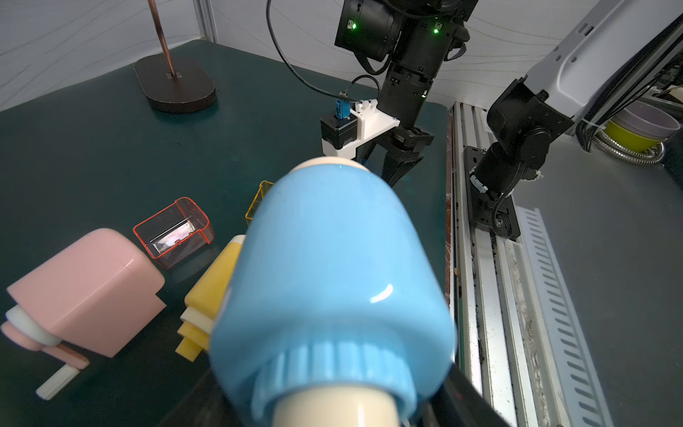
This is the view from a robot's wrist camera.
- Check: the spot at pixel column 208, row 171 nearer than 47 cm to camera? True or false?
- True.
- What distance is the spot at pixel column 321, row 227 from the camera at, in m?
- 0.064 m.
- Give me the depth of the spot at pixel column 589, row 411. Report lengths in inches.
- 8.7 in.
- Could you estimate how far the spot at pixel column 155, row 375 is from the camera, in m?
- 0.196 m.
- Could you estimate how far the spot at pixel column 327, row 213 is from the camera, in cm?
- 6.8 cm.
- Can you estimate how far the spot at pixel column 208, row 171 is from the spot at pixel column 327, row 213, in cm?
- 34.0 cm.
